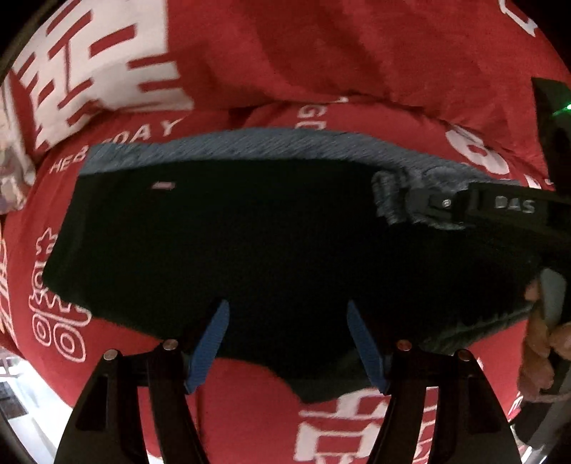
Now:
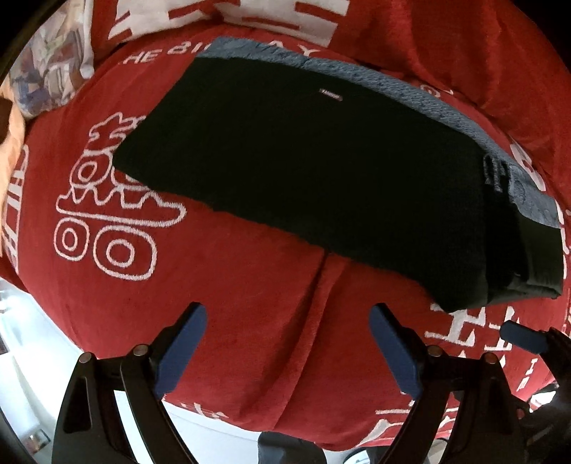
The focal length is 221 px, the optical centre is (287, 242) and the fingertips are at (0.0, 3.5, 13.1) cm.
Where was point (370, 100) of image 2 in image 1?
[210, 168]
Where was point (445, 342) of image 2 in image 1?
[334, 419]
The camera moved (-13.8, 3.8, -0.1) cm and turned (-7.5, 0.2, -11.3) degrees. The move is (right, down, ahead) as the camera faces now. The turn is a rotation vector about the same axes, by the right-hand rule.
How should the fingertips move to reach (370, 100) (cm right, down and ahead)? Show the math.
Same point in image 1: (210, 168)
Lens distortion: too large to triangulate
Depth ≈ 16.4 cm
Right of the camera ≈ 7.8 cm
Down from the camera ≈ -13.3 cm
Offset = (right, down, depth) - fingertips = (7.8, -13.3, 16.4) - (0.0, 3.5, 13.1) = (7.8, -16.8, 3.3) cm
Between the fingers? no
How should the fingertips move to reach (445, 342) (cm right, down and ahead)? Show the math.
Same point in image 1: (334, 419)
Lens distortion: too large to triangulate
Depth ≈ 15.3 cm
Right of the camera ≈ 14.8 cm
Down from the camera ≈ 9.3 cm
Offset = (right, down, depth) - fingertips = (14.8, 9.3, 15.3) - (0.0, 3.5, 13.1) = (14.8, 5.8, 2.2) cm
Between the fingers? no
